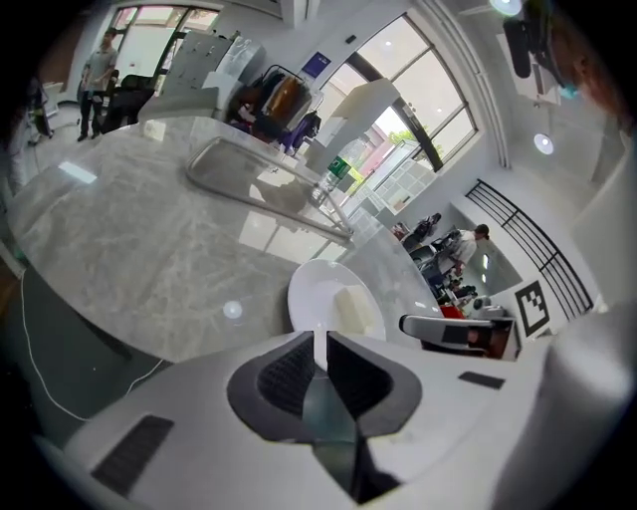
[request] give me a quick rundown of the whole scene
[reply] A fisheye view shows a gripper over a glossy grey marble-look surface, with a white dish holding a pale block right by the jaws. A rectangular metal-edged tray or frame sits further back. Behind that is a bright room with big windows, a clothes rack and a few people.
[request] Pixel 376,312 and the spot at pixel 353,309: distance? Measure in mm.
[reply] 60
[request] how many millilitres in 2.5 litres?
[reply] 2500 ml
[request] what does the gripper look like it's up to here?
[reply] Handling something at the plate
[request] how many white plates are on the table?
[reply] There is one white plate on the table.
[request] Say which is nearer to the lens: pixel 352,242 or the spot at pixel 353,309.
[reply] spot at pixel 353,309
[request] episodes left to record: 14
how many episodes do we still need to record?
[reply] 14 episodes
